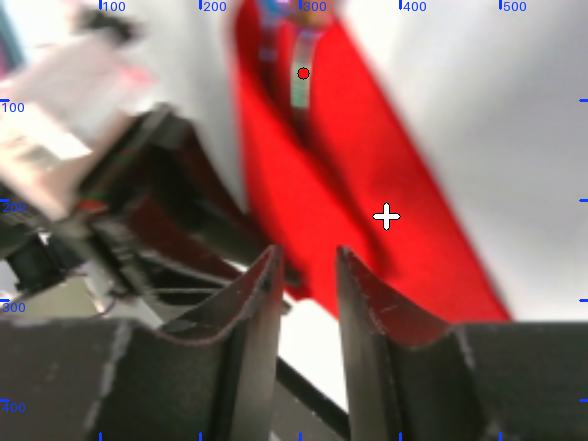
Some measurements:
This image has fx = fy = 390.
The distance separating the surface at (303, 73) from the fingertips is 8.1 cm.
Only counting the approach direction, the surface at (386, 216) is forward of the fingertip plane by 2.9 cm.
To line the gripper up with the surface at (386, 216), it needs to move 3.6 cm to the right.
